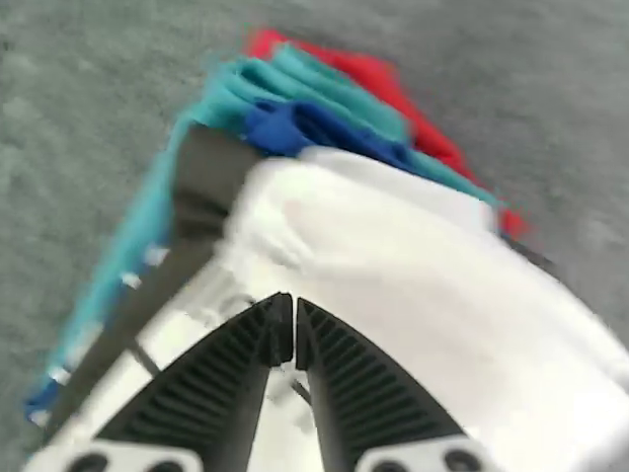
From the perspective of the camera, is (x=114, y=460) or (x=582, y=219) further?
(x=582, y=219)

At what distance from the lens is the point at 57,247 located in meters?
0.182

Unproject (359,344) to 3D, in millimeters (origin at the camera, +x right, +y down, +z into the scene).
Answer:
(10, 26, 109)

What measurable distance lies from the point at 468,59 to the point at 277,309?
156 mm

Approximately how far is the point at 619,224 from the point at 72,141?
27.7 cm

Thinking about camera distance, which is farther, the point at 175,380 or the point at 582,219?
the point at 582,219

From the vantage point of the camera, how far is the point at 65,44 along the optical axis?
0.552 ft

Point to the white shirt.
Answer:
[398,252]

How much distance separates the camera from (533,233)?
0.244 m

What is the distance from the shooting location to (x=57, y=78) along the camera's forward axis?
170 mm

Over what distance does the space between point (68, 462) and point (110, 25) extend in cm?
15.6

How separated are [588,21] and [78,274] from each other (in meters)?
0.262

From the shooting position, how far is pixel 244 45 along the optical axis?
186 mm

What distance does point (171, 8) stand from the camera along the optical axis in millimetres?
176

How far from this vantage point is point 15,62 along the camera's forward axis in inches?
6.51

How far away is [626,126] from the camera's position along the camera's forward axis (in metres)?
0.243

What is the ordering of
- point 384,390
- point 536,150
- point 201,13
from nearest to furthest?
point 384,390
point 201,13
point 536,150

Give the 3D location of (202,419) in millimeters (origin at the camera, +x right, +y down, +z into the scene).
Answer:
(-21, 34, 85)
